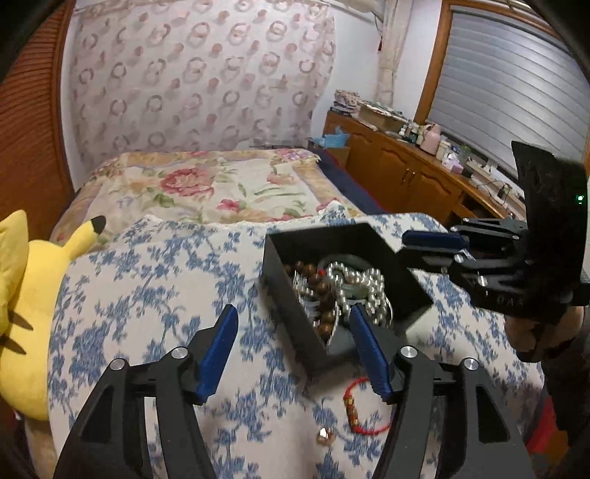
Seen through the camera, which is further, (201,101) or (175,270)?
(201,101)

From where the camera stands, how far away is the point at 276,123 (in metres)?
1.850

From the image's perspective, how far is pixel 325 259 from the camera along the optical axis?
26.8 cm

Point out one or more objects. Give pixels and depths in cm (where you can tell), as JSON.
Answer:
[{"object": "red string bracelet", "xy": [356, 405]}, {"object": "pearl necklace", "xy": [365, 284]}, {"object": "black open box", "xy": [295, 291]}, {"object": "brown bead bracelet", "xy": [321, 291]}, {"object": "yellow plush toy", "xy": [22, 302]}, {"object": "flowered bedspread", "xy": [192, 192], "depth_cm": 85.6}]

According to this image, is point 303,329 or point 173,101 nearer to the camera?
point 303,329

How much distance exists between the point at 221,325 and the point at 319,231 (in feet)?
0.535

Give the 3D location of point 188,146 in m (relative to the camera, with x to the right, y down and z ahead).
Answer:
(-0.923, -0.908, 1.662)

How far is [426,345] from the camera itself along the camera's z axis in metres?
0.214

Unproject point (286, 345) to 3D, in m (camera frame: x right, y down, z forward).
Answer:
(-0.008, 0.087, 0.195)

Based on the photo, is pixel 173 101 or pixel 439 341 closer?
pixel 439 341

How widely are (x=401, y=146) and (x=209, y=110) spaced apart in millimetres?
1537

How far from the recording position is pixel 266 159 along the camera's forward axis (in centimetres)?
121.1

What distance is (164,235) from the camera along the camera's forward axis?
529 mm

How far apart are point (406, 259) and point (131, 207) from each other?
90.5cm

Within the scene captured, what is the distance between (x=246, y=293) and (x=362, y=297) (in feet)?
0.393

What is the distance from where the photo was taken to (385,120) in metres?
1.438

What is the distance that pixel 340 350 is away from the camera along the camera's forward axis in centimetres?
14.0

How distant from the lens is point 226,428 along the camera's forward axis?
0.424 feet
